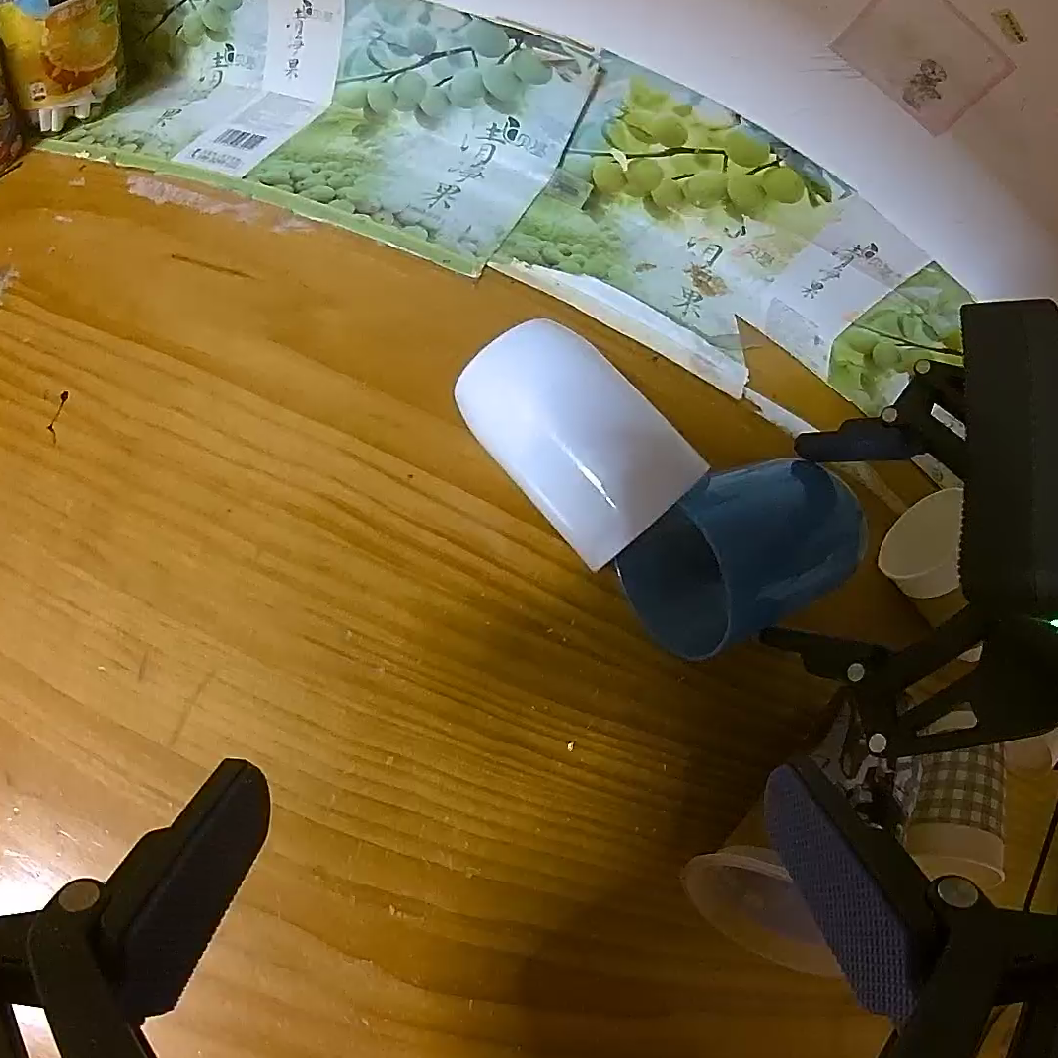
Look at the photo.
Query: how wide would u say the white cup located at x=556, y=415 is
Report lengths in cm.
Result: That'd be about 5.6 centimetres.
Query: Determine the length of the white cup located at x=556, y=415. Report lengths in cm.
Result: It's about 8.6 centimetres long.
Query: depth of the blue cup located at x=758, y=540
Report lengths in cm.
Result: Approximately 21.0 centimetres.
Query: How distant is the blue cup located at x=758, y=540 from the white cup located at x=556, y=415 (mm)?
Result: roughly 86 millimetres
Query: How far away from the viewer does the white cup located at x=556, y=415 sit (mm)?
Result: Somewhere near 206 millimetres.
